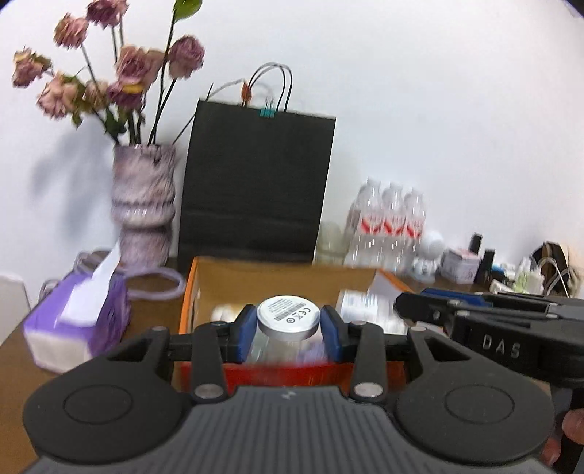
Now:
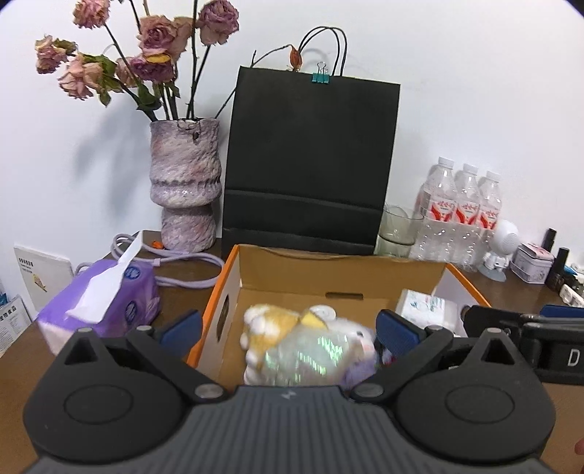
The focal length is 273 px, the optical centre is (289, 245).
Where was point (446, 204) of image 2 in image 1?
[375, 218]
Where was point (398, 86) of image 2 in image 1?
[334, 120]
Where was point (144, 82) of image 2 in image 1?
[110, 107]
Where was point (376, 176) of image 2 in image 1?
[312, 196]
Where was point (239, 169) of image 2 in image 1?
[195, 192]
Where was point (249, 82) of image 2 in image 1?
[205, 114]
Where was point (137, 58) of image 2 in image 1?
[114, 85]
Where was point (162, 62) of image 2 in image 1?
[136, 92]
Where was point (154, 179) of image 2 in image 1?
[117, 200]
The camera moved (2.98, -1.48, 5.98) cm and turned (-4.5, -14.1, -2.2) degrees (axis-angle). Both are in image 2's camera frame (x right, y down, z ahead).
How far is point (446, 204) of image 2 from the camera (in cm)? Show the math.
Same point in image 1: (375, 218)
Lens distortion: too large to triangulate
Depth ≈ 45.3 cm
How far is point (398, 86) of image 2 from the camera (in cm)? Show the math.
Same point in image 1: (334, 120)
Lens distortion: too large to triangulate
Depth ≈ 32.5 cm
